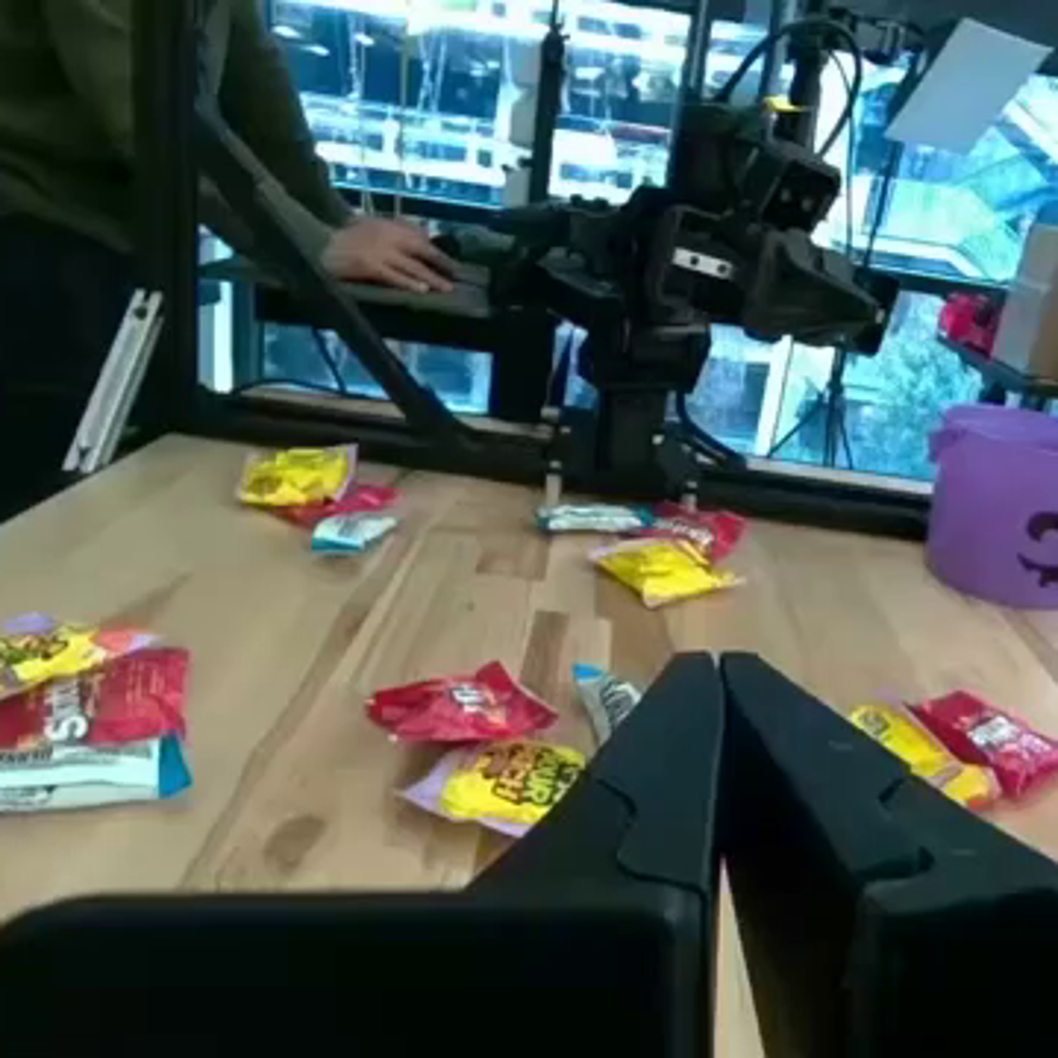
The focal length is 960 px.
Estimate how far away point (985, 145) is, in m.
3.503
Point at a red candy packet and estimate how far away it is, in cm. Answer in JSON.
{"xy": [477, 706], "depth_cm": 40.5}
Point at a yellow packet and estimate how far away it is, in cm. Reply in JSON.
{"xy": [301, 474], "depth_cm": 65.6}
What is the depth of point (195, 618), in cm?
48.3
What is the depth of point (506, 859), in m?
0.061
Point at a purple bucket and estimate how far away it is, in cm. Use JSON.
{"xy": [1038, 471], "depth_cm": 62.4}
